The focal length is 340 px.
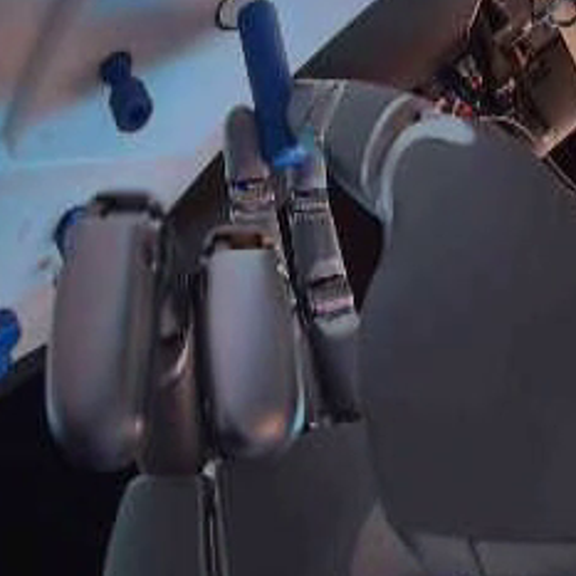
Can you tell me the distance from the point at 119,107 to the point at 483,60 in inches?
21.72

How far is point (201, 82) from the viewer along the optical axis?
5.86 inches

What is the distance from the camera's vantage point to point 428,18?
0.270 m

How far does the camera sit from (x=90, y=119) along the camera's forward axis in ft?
0.384

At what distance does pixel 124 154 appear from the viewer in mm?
156

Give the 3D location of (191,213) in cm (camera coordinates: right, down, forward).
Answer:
(-9.7, -5.5, 32.8)

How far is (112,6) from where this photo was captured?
3.15 inches

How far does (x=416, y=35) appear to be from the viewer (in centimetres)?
29.7

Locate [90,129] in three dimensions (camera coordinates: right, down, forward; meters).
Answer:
(-0.084, -0.047, 0.122)

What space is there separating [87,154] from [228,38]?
7.4cm

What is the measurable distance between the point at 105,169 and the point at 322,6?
0.132 m

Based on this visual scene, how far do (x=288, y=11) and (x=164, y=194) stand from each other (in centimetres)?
14.0

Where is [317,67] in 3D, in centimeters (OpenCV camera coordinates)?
(1.7, -13.1, 22.8)

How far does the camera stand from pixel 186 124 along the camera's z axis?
6.90 inches

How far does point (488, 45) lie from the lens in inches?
15.76

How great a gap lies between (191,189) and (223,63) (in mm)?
135

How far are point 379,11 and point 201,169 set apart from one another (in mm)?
164

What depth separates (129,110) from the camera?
0.319ft
